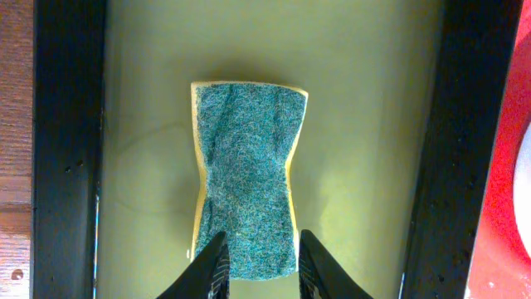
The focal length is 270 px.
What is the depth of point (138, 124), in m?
0.14
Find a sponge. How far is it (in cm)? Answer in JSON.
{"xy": [247, 113], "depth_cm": 12.0}
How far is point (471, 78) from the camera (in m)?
0.13
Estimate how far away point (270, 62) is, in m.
0.14
